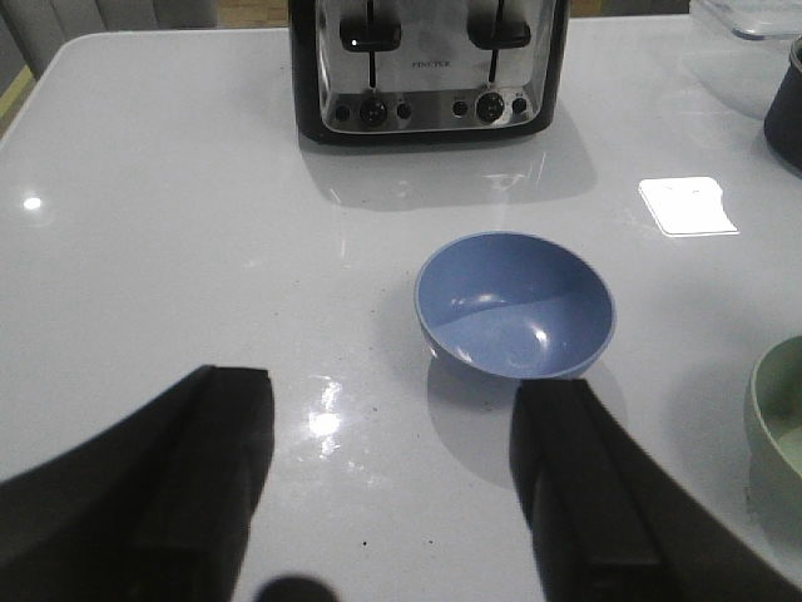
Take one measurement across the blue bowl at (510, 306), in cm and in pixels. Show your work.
Actual span ≈ 13.3 cm
Opposite edges: (416, 305), (613, 305)
Span in the image = 613 - 416 = 197 px
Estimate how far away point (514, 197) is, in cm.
58.4
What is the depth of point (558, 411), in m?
0.100
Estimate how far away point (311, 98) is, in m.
0.589
